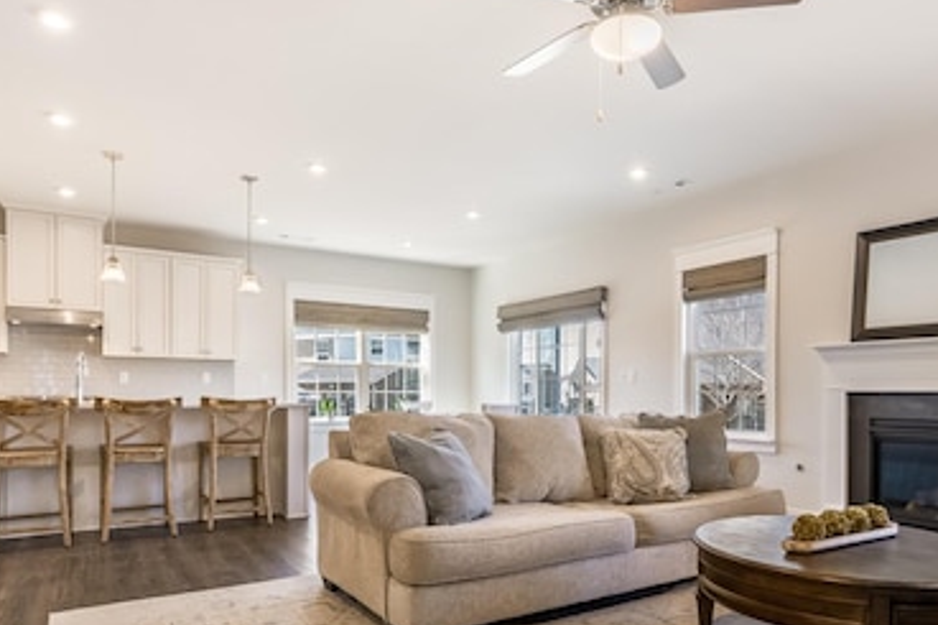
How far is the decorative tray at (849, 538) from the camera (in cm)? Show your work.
Opposite edges: (783, 548), (899, 530)
Physical size ≈ 40.6 cm
Apparent size = √((899 - 783)² + (548 - 530)²) = 117 px
Focal length ≈ 690 px
Distance = focal length × physical size / apparent size = 690 × 40.6 / 117 = 239.4 cm
